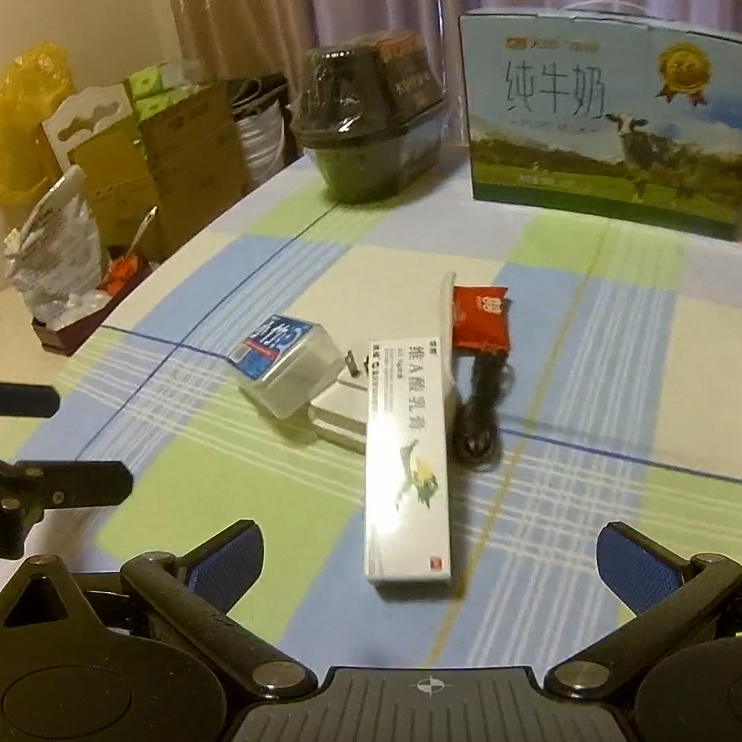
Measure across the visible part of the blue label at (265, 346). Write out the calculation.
Real size ≈ 4.8 cm
Edge pixels: (239, 371), (295, 318)
Size in pixels = √((295 - 239)² + (371 - 318)²) = 77 px
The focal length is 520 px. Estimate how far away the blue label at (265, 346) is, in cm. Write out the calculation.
Depth = focal length · real size / size in pixels = 520 · 4.8 / 77 = 32.4 cm
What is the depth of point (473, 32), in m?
0.38
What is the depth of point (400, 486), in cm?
23.7
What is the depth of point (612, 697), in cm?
5.4
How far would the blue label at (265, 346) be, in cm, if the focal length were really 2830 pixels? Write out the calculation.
Depth = focal length · real size / size in pixels = 2830 · 4.8 / 77 = 176.4 cm
